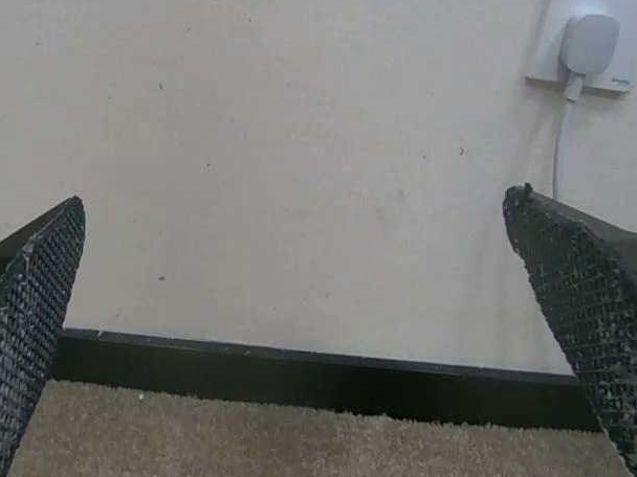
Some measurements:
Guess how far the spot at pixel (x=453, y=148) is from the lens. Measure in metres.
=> about 0.474 metres
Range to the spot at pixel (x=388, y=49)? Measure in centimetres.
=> about 43.2 centimetres
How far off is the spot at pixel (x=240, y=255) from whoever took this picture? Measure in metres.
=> about 0.507 metres
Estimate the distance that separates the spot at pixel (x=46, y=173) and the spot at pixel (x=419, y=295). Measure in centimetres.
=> about 38.2 centimetres
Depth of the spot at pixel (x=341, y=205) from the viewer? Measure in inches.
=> about 19.4 inches
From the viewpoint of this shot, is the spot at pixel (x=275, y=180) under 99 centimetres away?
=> yes
